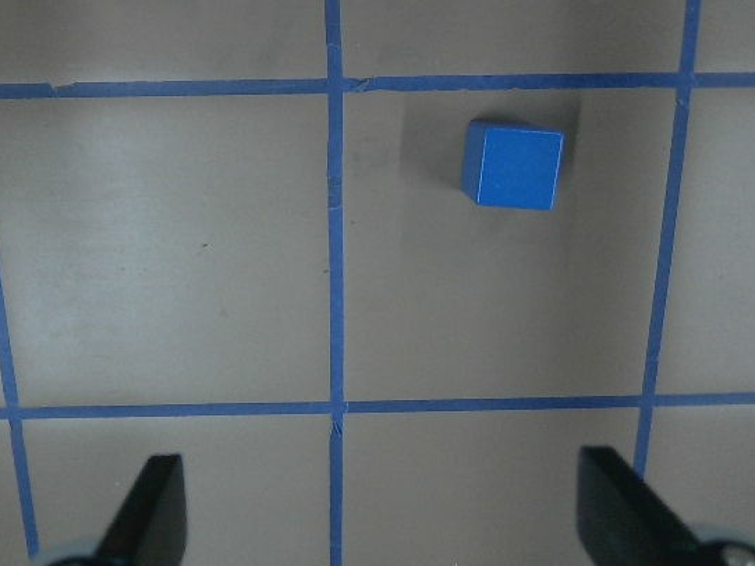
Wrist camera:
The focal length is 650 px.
Should the hand be moved left or right to match up with the blue block?
right
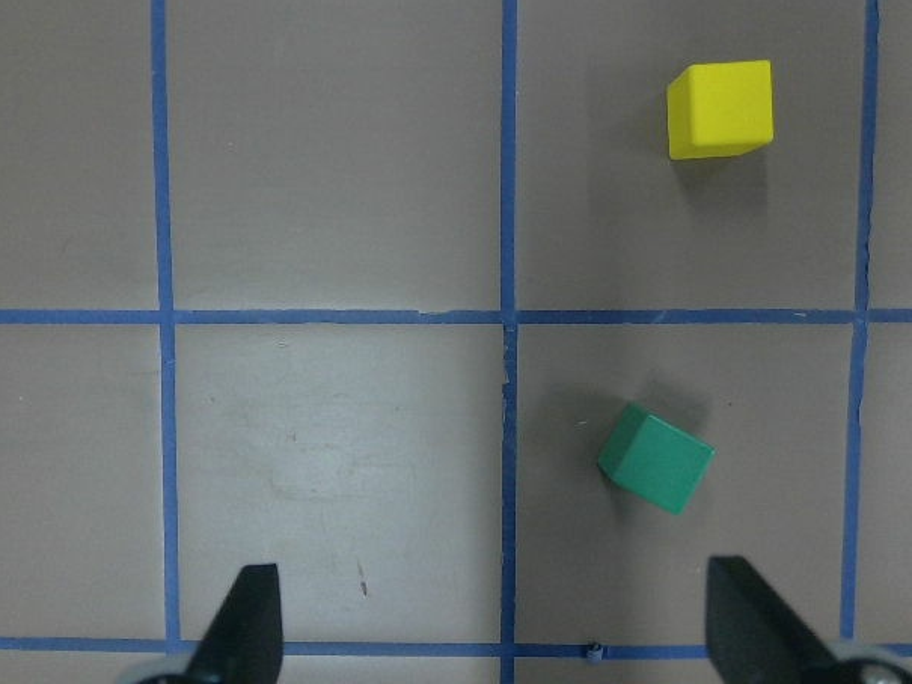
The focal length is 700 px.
Should the hand be moved left or right to match up with the yellow cube at (719, 103)?
right
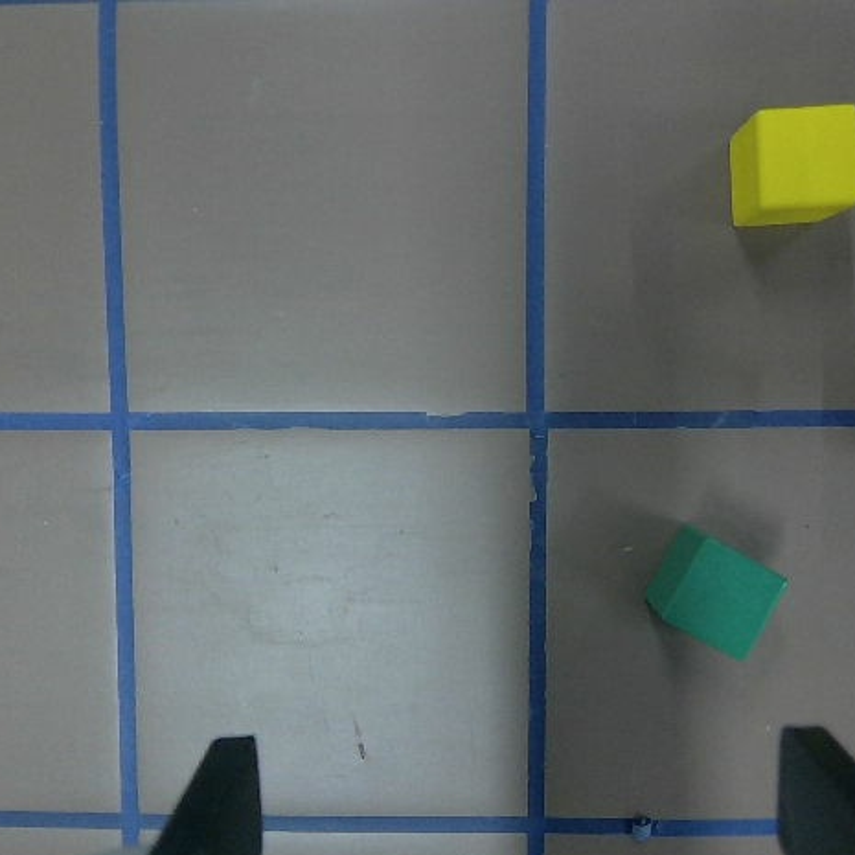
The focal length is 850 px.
Should the hand be moved left or right to match up with the green cube at (712, 592)?
right
